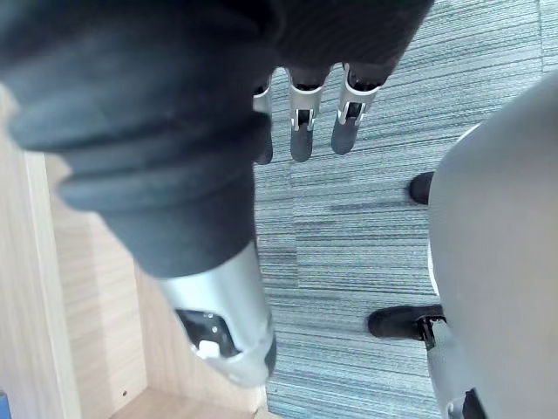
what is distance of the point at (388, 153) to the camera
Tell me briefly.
Around 55.3 centimetres.
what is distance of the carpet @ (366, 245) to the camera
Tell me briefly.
Around 58.6 centimetres.
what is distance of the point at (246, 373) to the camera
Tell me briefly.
Around 6.5 centimetres.
